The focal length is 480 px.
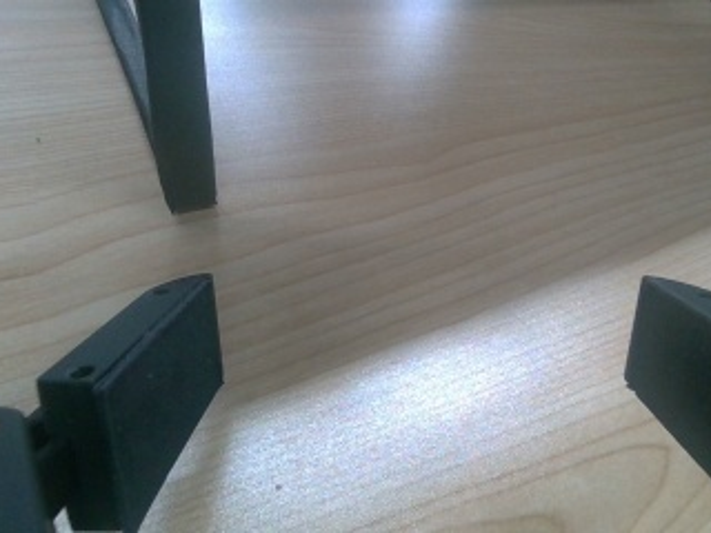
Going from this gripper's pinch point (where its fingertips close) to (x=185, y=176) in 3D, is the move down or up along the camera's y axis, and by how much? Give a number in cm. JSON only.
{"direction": "up", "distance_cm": 3.3}

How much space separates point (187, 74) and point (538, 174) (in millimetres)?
138

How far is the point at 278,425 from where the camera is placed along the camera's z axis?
115mm

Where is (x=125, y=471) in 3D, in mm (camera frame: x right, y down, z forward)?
(-30, 27, 64)

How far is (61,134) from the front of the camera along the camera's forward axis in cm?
16.9

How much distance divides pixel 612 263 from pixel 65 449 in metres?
0.165

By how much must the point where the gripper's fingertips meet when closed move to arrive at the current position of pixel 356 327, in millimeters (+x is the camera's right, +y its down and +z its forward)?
(-15, 9, 22)

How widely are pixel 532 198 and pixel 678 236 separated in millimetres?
60

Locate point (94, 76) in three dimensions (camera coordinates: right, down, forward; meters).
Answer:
(-0.101, -0.074, 0.192)

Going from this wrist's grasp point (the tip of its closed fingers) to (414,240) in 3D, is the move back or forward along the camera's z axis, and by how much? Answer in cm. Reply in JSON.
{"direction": "forward", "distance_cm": 4.6}

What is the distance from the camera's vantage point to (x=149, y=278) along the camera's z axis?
0.445 ft

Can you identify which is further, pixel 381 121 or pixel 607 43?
pixel 607 43

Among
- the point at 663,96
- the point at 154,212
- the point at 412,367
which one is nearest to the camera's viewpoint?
the point at 412,367

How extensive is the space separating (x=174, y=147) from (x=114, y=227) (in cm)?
3.5

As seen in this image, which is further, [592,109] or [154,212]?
[592,109]

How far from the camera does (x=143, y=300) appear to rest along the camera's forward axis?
0.083m

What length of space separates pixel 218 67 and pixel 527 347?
0.555 feet

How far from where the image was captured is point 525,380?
0.427ft

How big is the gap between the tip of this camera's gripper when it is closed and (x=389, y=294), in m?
0.031

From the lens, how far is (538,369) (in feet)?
0.436

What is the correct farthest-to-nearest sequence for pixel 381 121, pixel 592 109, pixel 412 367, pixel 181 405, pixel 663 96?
pixel 663 96
pixel 592 109
pixel 381 121
pixel 412 367
pixel 181 405

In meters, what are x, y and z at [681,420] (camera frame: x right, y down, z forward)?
(0.056, 0.026, 0.079)

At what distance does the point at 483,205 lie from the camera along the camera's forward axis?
0.175 metres

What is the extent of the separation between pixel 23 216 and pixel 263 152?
0.076 m

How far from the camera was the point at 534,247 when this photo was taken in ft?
0.540

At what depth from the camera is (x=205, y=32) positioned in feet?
0.742
